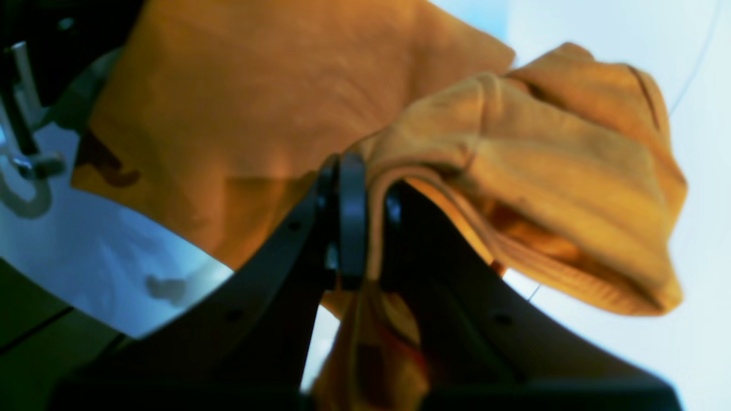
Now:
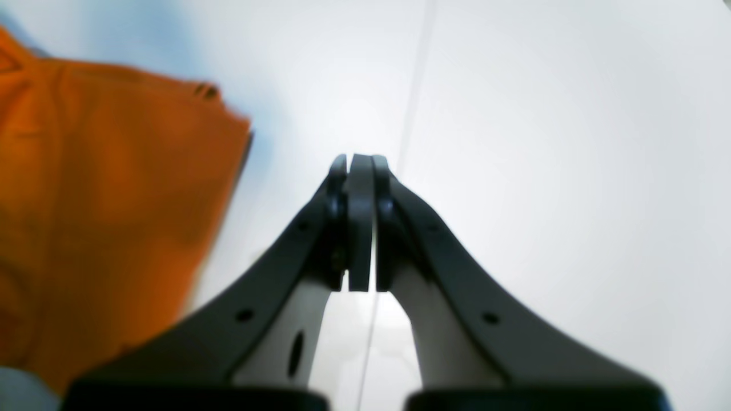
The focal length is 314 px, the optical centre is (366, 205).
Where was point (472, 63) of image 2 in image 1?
[709, 153]
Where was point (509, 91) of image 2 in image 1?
[726, 196]
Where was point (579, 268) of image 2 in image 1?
[692, 388]
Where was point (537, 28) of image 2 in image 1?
out of view
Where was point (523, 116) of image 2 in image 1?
[725, 226]
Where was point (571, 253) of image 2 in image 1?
[692, 372]
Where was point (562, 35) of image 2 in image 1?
out of view
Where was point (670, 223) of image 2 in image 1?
out of view
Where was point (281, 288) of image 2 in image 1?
on the gripper
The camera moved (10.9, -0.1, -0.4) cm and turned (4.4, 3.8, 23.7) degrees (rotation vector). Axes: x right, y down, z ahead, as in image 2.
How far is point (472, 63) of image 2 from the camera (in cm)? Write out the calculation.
Same point in image 1: (709, 153)
Lens distortion: small
With the camera's turn undone = (709, 153) rotated by (-4.4, -3.8, -23.7) degrees = (620, 62)
Disparity in x = 620 − 472 = 148 px
Pixels from centre = 620 − 366 = 254 px
Depth = (focal length × move right − pixels from centre × move ahead) ÷ disparity = (314 × 10.9 − 254 × (-0.4)) ÷ 148 = (3422.6 − (-101.6)) ÷ 148 = 3524.2 ÷ 148 = 23.8 cm
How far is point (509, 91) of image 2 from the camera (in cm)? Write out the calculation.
Same point in image 1: (726, 196)
Lens distortion: too large to triangulate
Depth ≈ 23.8 cm
